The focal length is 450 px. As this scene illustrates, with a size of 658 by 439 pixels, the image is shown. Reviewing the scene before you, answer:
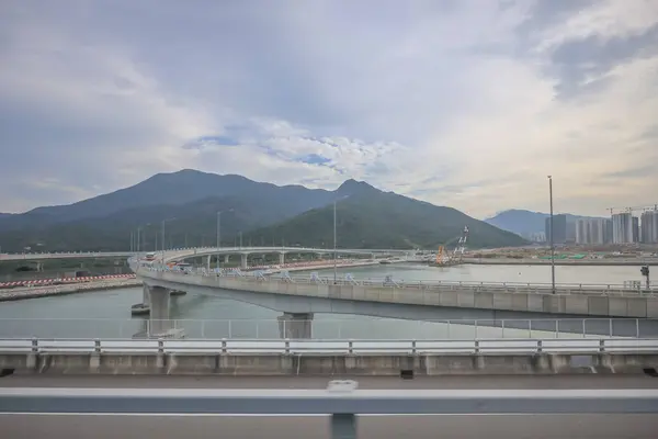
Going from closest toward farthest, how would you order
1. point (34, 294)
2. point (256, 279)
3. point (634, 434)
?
point (634, 434), point (256, 279), point (34, 294)

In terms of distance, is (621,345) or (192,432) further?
(621,345)

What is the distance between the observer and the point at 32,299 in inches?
2689

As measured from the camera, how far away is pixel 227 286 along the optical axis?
3497 cm

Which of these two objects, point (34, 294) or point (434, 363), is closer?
point (434, 363)

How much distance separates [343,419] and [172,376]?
1081cm

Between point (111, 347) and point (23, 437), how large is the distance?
9.27m

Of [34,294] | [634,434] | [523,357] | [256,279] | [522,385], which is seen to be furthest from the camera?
[34,294]

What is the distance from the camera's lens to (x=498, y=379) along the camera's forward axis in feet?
36.9

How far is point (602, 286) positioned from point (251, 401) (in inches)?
1400

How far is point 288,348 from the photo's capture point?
40.4 ft

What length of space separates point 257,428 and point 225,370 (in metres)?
8.96

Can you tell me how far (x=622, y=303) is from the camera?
20.8 meters

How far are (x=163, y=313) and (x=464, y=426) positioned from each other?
5067cm

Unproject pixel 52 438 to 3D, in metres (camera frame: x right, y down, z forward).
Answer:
(-2.80, 2.21, 4.53)

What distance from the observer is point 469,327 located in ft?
68.5

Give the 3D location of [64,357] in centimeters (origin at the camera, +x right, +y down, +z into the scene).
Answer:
(-762, 396, 1288)

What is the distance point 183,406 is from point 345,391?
2.69 feet

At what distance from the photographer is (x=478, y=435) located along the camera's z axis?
4445 mm

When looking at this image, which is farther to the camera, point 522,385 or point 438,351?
point 438,351

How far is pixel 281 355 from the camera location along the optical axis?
12406 millimetres

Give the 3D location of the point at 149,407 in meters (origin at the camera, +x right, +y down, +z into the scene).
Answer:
(-0.89, 0.94, 2.23)

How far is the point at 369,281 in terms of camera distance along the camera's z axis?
95.3 ft
